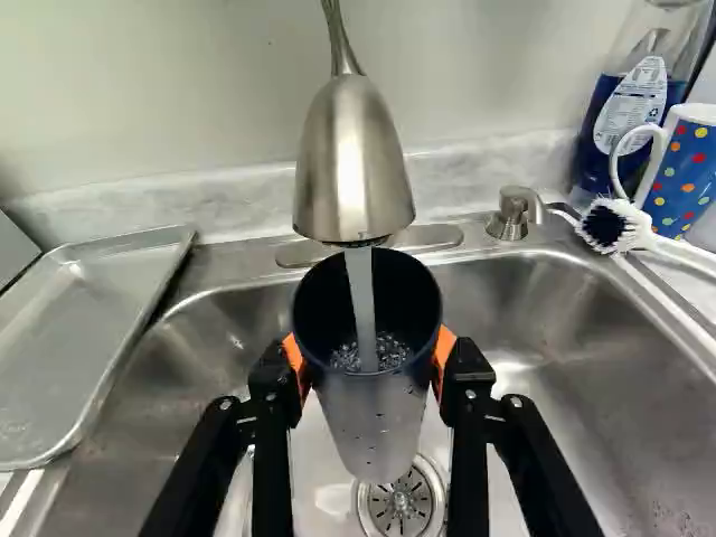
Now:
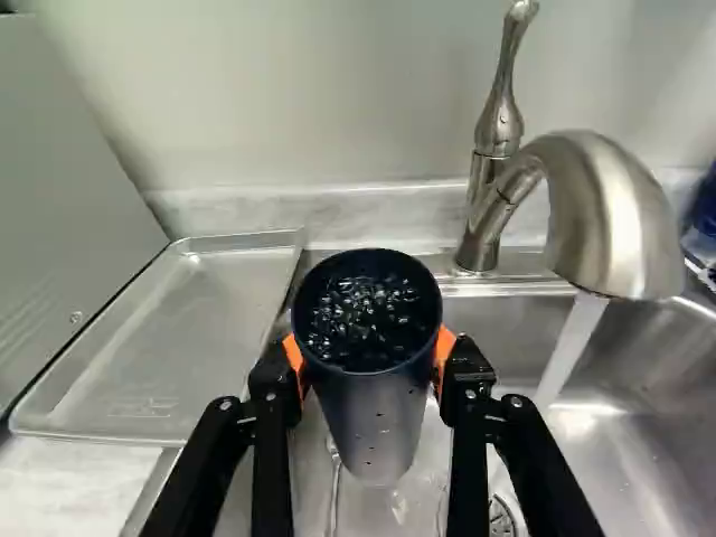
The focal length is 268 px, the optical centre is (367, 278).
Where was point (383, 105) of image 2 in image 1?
[248, 80]
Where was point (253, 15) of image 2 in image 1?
out of view
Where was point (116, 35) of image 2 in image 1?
out of view
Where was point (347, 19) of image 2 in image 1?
out of view
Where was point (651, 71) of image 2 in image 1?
[511, 27]
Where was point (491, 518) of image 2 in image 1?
[409, 488]
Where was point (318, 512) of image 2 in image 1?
[233, 515]
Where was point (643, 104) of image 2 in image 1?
[510, 64]
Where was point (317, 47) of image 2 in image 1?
[159, 20]
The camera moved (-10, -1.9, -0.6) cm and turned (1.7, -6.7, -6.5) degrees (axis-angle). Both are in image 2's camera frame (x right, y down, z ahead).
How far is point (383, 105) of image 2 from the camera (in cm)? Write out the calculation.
Same point in image 1: (248, 80)
Lens distortion: small
Corrected for the turn = (248, 80) rotated by (-1.7, 6.7, 6.5) degrees = (307, 90)
Shift in x = 307 - 383 = -76 px
Pixels from centre = 307 - 367 = -60 px
Depth = (focal length * move right - pixels from centre * move ahead) / shift = (268 * (-10) - (-60) * (-0.6)) / (-76) = (-2680 - 36) / (-76) = -2716 / (-76) = 35.7 cm
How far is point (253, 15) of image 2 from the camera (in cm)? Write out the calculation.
Same point in image 1: out of view, so can't triangulate
Estimated depth ~ 30.2 cm
